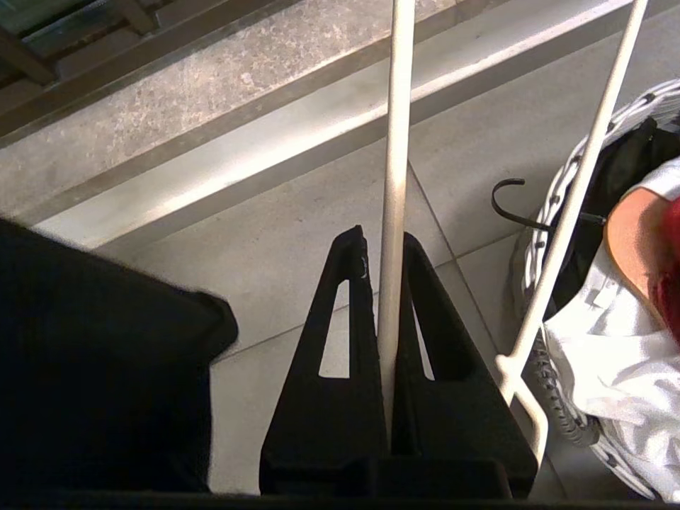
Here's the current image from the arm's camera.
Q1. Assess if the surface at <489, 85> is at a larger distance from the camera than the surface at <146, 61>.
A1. yes

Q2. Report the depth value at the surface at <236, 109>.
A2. Close to 53.3 cm.

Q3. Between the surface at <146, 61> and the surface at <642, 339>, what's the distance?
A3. approx 56.6 cm

